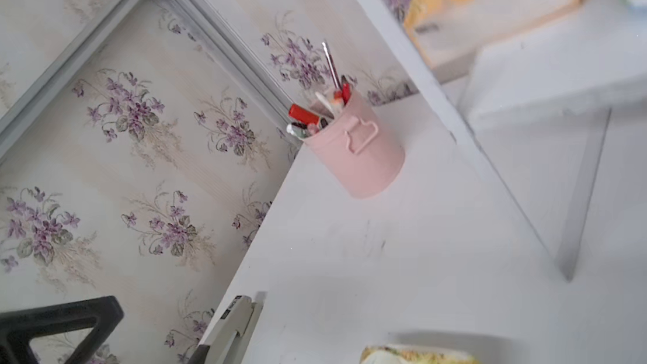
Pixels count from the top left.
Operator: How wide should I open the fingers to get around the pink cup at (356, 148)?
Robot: Roughly 10.9 cm.
